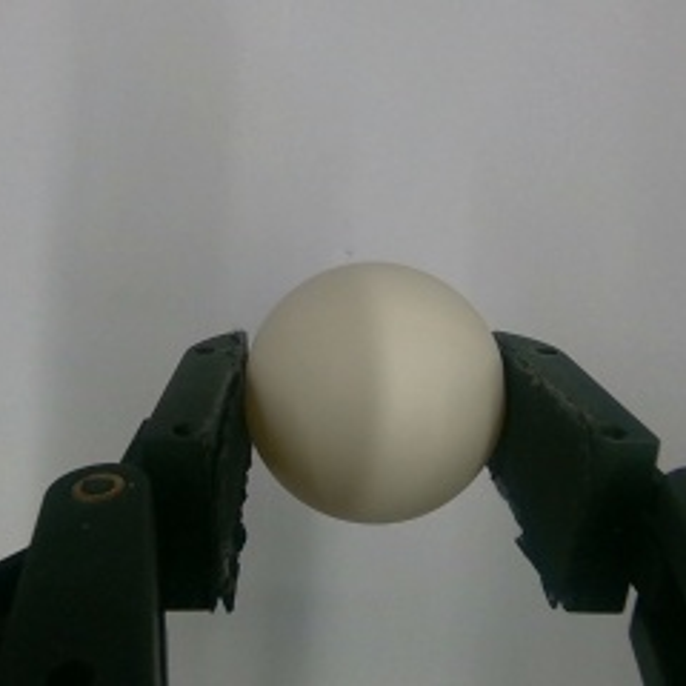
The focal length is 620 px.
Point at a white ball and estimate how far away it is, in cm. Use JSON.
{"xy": [375, 370], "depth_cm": 7.4}
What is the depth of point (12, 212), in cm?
25.7
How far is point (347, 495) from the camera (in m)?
0.077
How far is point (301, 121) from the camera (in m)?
0.238
